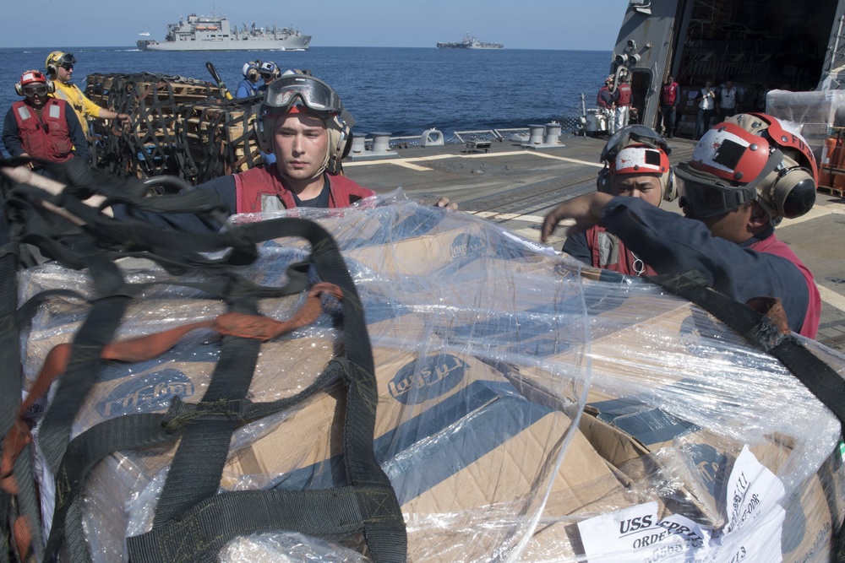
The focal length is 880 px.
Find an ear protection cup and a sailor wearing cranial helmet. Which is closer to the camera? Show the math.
Ear protection cup: at (338, 144), depth ≈ 263.6 cm
Sailor wearing cranial helmet: at (724, 215), depth ≈ 214.5 cm
Comparison: 214.5 < 263.6
Closer to the camera: sailor wearing cranial helmet
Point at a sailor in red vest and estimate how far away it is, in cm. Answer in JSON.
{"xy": [296, 152], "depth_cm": 246.9}
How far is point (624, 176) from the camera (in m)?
2.595
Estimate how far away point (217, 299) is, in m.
1.796
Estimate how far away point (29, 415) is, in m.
1.702
